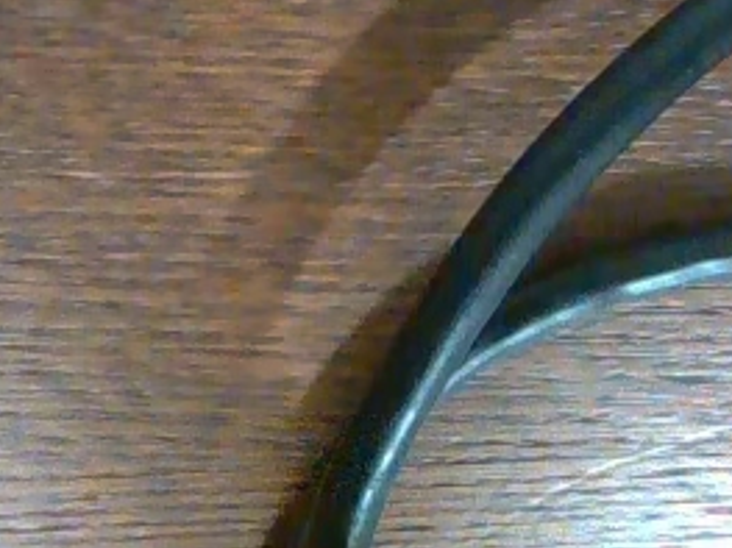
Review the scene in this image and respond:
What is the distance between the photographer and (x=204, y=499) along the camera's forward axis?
92 mm

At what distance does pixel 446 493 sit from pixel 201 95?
0.047 m

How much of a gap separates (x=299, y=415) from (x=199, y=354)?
0.012m

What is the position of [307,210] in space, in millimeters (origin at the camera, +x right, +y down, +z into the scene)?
(-6, -6, 85)

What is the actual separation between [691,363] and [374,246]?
34mm

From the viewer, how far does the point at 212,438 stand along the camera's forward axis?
9.0 centimetres

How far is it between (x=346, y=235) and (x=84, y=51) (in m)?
0.029

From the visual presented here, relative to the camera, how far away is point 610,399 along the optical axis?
0.302ft

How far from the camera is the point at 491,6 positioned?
81 millimetres

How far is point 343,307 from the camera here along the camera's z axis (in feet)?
0.287

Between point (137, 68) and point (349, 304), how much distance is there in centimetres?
2.9

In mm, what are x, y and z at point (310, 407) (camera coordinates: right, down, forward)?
(-6, 13, 90)

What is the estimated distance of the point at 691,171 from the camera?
0.085 metres

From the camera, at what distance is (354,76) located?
81mm

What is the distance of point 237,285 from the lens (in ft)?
0.283

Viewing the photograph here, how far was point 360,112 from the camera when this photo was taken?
82 mm

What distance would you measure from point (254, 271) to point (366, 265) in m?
0.011

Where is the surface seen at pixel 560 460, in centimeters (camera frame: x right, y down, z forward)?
(2.0, 1.9, 9.4)
